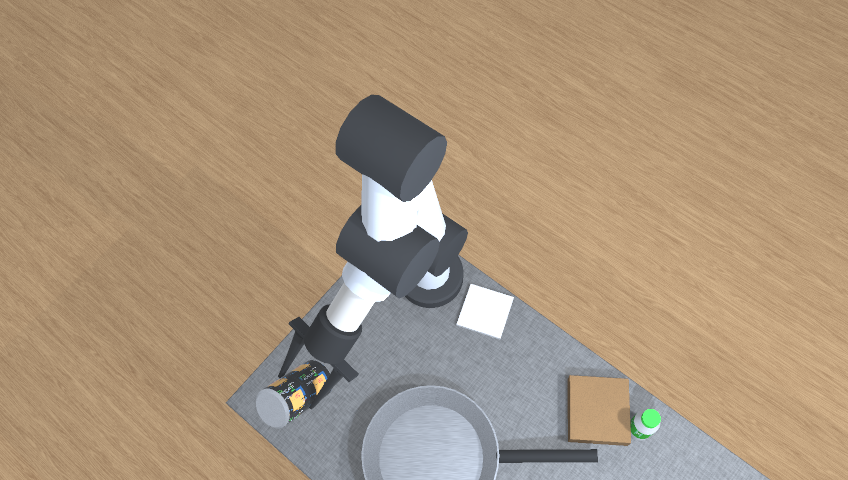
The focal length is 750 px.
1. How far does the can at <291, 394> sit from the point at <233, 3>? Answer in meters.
2.18 m
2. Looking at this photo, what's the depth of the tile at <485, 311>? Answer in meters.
1.45 m
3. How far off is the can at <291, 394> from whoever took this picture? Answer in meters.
1.16 m
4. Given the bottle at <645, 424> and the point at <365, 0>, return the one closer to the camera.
the bottle at <645, 424>
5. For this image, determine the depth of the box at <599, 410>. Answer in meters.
1.34 m
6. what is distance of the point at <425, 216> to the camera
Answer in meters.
1.13 m
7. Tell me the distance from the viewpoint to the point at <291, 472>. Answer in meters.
2.18 m
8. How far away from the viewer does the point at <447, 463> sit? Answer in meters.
1.34 m
